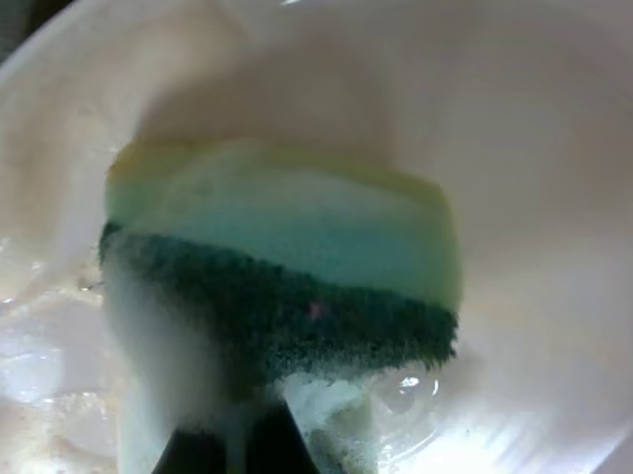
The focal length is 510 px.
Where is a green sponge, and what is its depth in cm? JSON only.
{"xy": [290, 244], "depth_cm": 8.3}
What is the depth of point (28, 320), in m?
0.09
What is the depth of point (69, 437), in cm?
10.2
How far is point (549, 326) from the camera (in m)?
0.11
